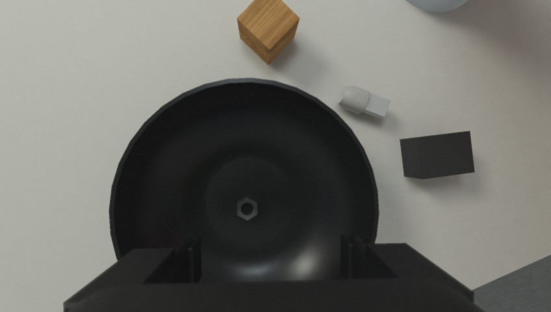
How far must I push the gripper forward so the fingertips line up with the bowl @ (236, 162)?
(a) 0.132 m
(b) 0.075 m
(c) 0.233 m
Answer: b
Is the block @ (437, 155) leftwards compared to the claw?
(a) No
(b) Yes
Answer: a
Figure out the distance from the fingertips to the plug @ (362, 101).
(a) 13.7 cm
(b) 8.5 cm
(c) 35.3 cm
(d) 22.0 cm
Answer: a
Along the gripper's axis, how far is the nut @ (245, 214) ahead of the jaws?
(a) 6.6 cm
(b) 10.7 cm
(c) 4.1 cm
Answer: a
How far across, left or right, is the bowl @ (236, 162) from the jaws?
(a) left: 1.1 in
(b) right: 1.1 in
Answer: a
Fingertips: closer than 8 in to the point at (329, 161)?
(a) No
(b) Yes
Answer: b
